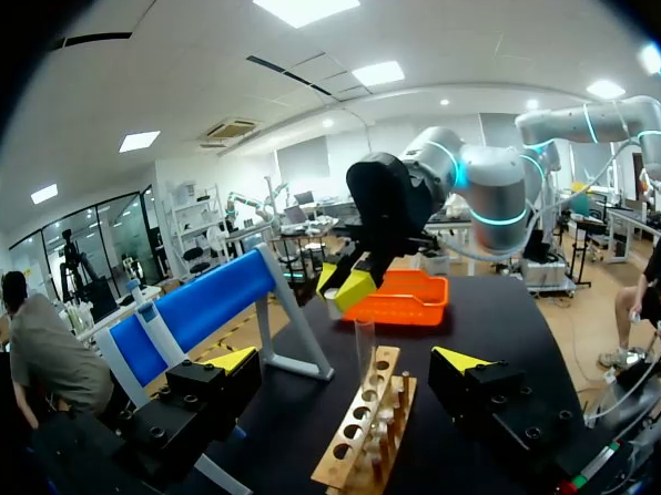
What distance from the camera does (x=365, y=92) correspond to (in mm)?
3174

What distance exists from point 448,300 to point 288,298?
1.478 ft

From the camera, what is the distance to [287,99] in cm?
301.5

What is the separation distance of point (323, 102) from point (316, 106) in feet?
0.753

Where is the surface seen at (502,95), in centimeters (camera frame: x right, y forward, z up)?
(285.8, 256.1, 270.0)

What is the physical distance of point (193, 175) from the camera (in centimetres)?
431.3

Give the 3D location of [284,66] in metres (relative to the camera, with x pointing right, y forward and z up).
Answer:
(-0.540, 2.026, 2.036)

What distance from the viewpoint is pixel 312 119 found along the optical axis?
3.965 m

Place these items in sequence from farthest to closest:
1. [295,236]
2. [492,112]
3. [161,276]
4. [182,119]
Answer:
1. [161,276]
2. [492,112]
3. [182,119]
4. [295,236]

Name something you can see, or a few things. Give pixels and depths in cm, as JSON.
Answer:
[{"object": "test tube", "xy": [363, 352], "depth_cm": 23.4}]

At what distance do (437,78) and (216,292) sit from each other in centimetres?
384.0

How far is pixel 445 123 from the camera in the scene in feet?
13.807

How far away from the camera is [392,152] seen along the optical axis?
16.244 feet

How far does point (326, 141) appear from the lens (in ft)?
18.384

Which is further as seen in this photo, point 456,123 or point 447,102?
point 456,123

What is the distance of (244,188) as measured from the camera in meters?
5.612

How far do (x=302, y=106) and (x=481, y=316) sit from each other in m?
4.049

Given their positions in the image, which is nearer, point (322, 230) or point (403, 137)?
point (322, 230)
